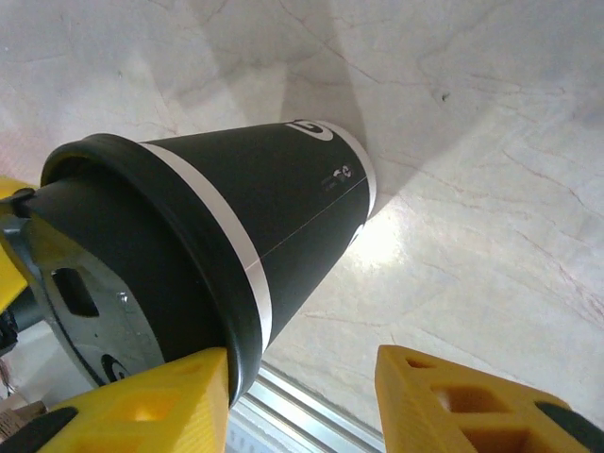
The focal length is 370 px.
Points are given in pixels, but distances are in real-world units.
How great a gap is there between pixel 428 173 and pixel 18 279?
0.518ft

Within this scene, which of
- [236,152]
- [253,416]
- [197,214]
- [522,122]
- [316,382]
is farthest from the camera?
[253,416]

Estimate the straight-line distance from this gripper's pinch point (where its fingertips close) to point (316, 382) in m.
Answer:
0.18

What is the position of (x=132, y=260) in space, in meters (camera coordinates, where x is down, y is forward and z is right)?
(0.007, 0.080, -0.036)

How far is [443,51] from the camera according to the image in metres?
0.14

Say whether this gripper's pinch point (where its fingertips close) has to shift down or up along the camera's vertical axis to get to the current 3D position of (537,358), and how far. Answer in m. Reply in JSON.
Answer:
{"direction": "down", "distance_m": 0.024}

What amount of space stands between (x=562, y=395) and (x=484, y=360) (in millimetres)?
34

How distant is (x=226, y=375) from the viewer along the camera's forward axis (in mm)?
85

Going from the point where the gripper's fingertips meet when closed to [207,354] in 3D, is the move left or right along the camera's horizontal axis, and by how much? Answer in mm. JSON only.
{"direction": "left", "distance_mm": 22}

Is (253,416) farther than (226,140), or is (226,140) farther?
(253,416)

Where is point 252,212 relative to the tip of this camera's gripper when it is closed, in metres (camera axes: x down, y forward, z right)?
(-0.039, 0.006, -0.014)

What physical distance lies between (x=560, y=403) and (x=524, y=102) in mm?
110

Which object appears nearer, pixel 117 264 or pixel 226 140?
pixel 117 264

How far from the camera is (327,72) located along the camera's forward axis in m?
0.17

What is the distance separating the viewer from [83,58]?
0.25 meters

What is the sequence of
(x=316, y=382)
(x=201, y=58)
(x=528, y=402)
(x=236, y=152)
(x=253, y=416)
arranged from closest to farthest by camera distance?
(x=528, y=402) → (x=236, y=152) → (x=201, y=58) → (x=316, y=382) → (x=253, y=416)

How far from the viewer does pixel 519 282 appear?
159mm

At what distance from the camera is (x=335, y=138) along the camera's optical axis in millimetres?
160

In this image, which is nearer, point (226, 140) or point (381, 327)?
point (226, 140)

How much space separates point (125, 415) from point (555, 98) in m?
0.16

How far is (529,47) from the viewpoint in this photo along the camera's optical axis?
0.13 metres

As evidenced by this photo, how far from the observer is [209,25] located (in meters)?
0.19

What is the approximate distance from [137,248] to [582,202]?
5.98 inches

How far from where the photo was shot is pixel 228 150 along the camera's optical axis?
0.11 meters

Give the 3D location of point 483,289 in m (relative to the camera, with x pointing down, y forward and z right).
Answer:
(0.028, 0.168, 0.085)

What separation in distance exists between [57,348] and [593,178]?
2.003ft

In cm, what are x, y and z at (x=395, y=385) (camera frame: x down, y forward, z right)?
(3.2, 7.5, 2.0)
